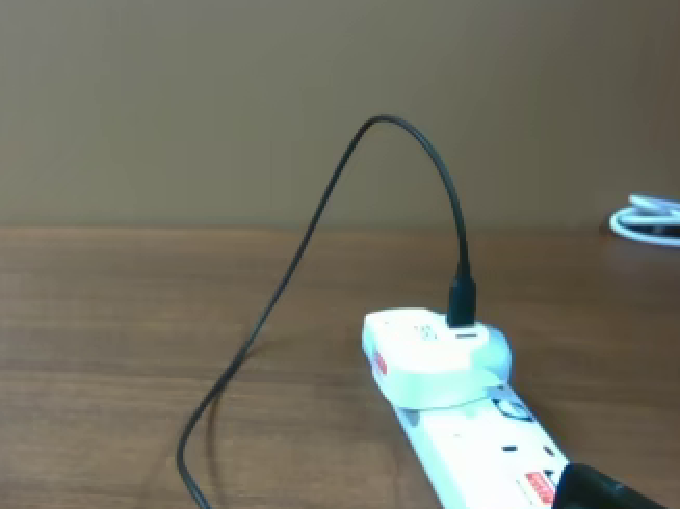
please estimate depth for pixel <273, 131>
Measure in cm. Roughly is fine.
Pixel <273, 131> sits about 61cm away.

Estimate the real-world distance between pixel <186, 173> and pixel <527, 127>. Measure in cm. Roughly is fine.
They're about 31cm apart.

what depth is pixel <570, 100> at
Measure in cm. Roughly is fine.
Roughly 63cm.

